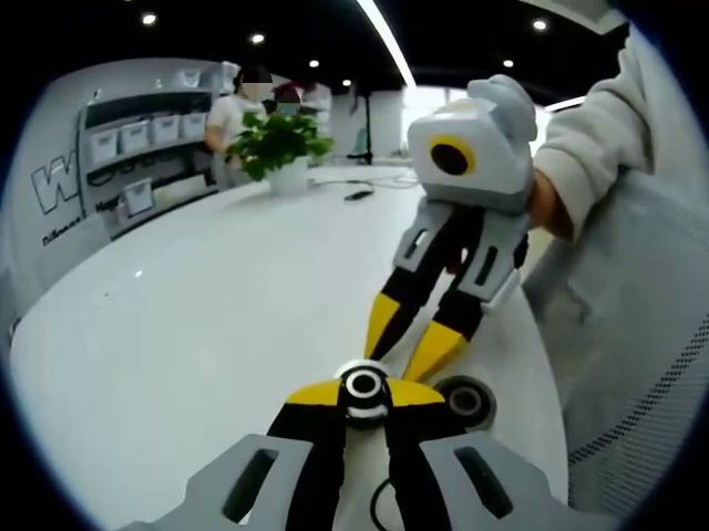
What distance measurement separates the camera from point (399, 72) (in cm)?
326.7

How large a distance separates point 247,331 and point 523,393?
0.748 ft

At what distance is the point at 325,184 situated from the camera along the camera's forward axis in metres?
0.89

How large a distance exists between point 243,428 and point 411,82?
203.53 inches

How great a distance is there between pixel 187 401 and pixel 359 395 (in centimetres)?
12.7

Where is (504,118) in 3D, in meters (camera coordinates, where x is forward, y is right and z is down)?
(0.092, 0.080, -0.085)

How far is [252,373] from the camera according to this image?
0.15 meters

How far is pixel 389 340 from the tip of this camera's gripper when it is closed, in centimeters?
4.2

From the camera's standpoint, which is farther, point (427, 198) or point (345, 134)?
point (345, 134)

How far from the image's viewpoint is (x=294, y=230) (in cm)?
40.8

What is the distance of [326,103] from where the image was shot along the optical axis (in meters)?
3.49

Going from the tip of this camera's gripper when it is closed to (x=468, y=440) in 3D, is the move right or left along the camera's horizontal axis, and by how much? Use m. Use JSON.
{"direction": "right", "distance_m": 0.028}

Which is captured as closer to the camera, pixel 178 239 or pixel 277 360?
pixel 277 360

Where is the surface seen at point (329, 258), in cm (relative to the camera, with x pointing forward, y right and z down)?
(30.7, -4.1, -1.8)

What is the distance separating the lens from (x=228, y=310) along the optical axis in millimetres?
212

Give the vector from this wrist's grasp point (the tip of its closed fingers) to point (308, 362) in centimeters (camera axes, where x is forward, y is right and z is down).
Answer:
(4.5, -4.2, 0.8)

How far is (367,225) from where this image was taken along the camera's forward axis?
42.4 centimetres

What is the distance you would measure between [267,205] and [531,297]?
2.136 ft

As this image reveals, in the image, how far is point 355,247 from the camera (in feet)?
1.10

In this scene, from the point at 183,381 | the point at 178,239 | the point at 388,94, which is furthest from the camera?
the point at 388,94

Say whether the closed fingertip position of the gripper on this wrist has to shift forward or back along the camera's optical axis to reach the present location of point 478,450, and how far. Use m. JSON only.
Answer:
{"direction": "back", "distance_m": 0.070}

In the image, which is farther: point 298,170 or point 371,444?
point 298,170

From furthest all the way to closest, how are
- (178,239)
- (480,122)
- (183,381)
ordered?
(178,239), (183,381), (480,122)

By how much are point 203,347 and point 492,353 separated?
0.24 meters

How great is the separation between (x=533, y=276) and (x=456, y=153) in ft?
0.71

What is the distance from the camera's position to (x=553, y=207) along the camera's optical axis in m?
0.15

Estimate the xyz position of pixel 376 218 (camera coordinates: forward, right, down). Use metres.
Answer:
(0.460, 0.030, -0.106)
